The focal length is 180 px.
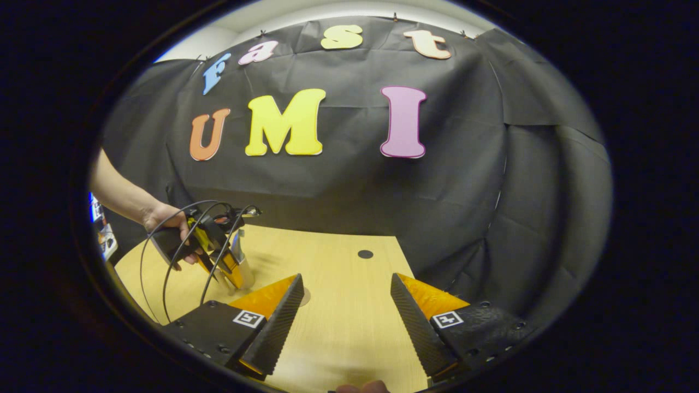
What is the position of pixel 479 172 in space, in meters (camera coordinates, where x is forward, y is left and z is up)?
(0.549, -0.506, 0.132)

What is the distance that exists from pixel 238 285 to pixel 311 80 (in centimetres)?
83.0

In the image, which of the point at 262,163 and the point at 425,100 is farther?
the point at 262,163

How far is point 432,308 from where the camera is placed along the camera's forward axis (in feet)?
0.27

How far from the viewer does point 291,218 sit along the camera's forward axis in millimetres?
690

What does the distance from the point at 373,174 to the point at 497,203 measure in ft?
1.82

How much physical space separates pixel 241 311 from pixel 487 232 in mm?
841

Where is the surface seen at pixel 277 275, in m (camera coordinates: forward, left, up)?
(0.413, 0.202, -0.231)

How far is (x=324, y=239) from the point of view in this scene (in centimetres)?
63.8

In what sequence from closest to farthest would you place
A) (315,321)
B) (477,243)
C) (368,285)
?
(315,321), (368,285), (477,243)

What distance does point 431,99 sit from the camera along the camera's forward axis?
500 mm

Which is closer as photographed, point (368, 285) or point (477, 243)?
point (368, 285)

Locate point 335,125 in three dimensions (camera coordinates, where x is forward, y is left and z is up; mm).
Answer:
(587, 57, 317)

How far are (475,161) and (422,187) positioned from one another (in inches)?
10.22

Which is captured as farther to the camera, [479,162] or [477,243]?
[477,243]

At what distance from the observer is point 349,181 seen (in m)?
0.64

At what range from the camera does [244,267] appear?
344 millimetres

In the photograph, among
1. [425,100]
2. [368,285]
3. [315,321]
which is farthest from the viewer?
[425,100]

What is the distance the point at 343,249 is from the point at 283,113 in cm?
64.3

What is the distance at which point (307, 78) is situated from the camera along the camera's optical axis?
54.4 cm

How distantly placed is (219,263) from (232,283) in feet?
0.25

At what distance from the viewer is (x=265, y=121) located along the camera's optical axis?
60.3 cm

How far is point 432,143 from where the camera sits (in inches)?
21.81
